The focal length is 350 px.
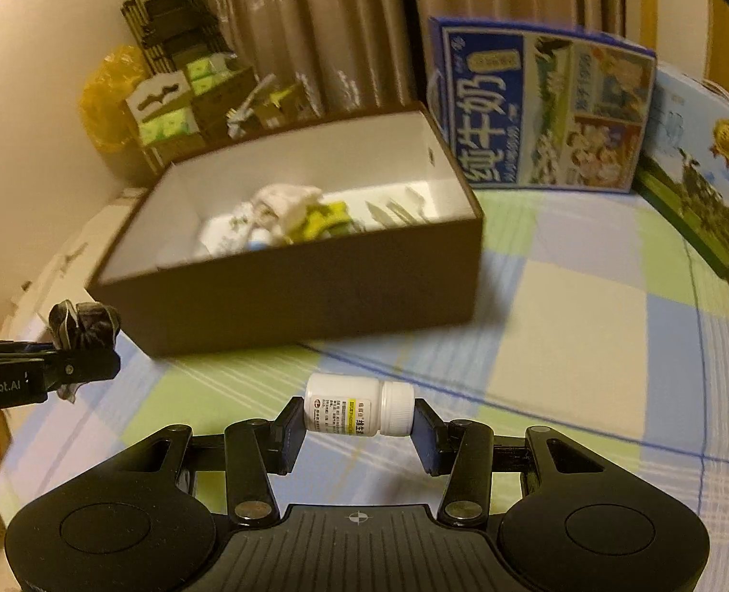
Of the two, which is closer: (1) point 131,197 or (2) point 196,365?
(2) point 196,365

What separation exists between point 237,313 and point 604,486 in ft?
0.92

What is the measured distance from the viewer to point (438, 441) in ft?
0.32

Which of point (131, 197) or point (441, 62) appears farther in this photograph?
point (131, 197)

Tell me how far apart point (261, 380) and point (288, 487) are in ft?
0.33

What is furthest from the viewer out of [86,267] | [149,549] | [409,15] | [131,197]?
[131,197]

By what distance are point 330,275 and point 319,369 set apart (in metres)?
0.09

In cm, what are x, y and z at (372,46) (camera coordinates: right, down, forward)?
(2.9, -78.6, 92.8)

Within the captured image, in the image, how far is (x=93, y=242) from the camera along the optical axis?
3.665 feet

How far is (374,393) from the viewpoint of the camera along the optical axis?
0.13 metres

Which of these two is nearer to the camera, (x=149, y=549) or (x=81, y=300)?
(x=149, y=549)

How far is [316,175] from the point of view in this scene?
1.459 feet

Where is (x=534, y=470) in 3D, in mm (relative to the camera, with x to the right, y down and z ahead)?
(40, 39, 69)

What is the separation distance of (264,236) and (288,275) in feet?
0.53

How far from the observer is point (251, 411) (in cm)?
28.1

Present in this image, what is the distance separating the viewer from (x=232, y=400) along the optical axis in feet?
0.95

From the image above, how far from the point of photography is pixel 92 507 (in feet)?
0.14

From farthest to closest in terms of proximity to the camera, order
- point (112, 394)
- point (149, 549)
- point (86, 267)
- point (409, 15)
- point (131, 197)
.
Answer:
point (131, 197), point (86, 267), point (409, 15), point (112, 394), point (149, 549)

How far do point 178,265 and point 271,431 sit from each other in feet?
0.63

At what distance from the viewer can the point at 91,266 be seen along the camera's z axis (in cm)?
99.7

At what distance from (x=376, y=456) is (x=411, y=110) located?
0.36m

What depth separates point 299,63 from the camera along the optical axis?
124.6 cm

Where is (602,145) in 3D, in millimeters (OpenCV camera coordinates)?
(298, -195, 350)
